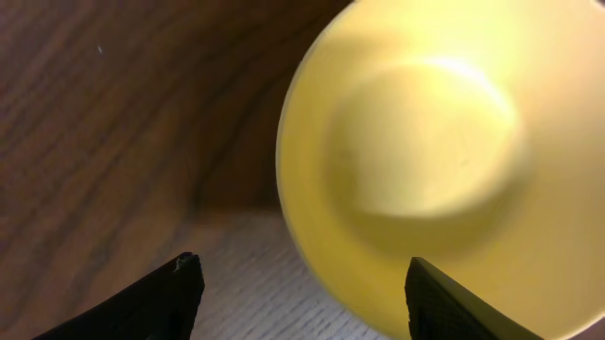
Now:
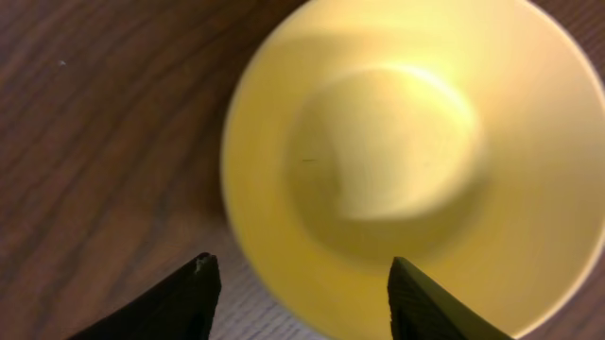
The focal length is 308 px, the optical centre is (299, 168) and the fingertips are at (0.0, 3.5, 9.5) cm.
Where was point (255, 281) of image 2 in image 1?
[289, 274]
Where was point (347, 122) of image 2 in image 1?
[386, 118]
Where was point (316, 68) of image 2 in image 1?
[356, 65]
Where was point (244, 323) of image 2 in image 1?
[275, 316]
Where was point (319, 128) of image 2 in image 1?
[359, 124]
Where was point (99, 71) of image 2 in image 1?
[137, 57]
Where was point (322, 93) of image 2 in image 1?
[363, 89]
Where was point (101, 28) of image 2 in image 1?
[140, 15]
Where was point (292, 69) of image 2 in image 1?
[335, 63]
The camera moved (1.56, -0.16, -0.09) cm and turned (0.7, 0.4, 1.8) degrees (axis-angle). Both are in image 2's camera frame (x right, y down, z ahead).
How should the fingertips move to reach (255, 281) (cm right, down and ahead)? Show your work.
In image 1: (289, 274)
Lens distortion: small
Corrected for the turn = (289, 274) rotated by (-0.7, -0.4, -1.8) degrees = (290, 279)
Shift in x = 290 - 255 = 35 px
Pixels from centre = 290 - 299 = -9 px
Depth = (focal length * move right - pixels from centre * move ahead) / shift = (308 * 1.56 - (-9) * (-0.09)) / 35 = (480.48 - 0.81) / 35 = 479.67 / 35 = 13.7 cm
Right of the camera = (x - centre x) * depth / focal length = (255 - 299) * 13.7 / 308 = -2.0 cm
Down from the camera = (y - centre y) * depth / focal length = (281 - 168) * 13.7 / 308 = 5.0 cm
From the fingertips = (right, down, depth) - fingertips = (-2.0, 5.0, 13.7) - (0.0, 3.5, 9.5) = (-2.0, 1.5, 4.2) cm
Between the fingers? no
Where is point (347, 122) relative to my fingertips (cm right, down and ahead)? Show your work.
In image 1: (386, 118)
Lens distortion: small
Corrected for the turn = (386, 118) rotated by (-0.7, -0.4, -1.8) degrees = (382, 119)
Shift in x = 382 - 347 = 35 px
Pixels from centre = 382 - 299 = 83 px
Depth = (focal length * move right - pixels from centre * move ahead) / shift = (308 * 1.56 - 83 * (-0.09)) / 35 = (480.48 - (-7.47)) / 35 = 487.95 / 35 = 13.9 cm
Right of the camera = (x - centre x) * depth / focal length = (347 - 299) * 13.9 / 308 = 2.2 cm
Down from the camera = (y - centre y) * depth / focal length = (122 - 168) * 13.9 / 308 = -2.1 cm
From the fingertips = (right, down, depth) - fingertips = (2.2, -2.1, 13.9) - (0.0, 3.5, 9.5) = (2.2, -5.6, 4.4) cm
Between the fingers? no
